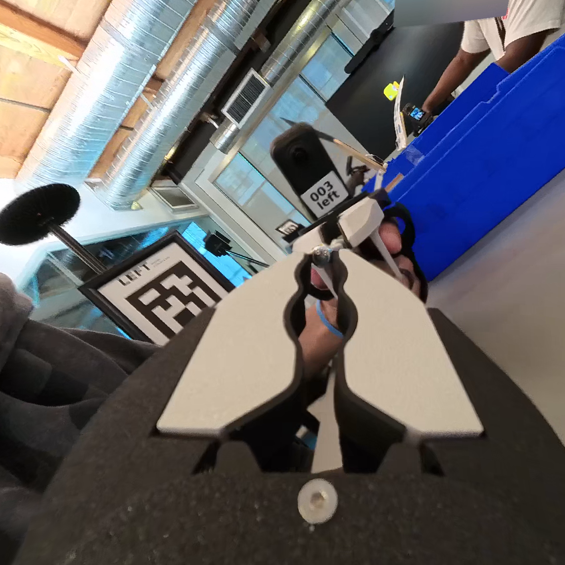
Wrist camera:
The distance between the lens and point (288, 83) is 4.69m.
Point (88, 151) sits 3.08m from the camera.
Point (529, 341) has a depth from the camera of 0.18m.
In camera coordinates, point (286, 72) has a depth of 4.32m.
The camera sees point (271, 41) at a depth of 4.22m.
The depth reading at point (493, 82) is 0.79m.
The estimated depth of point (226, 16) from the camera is 2.91m.
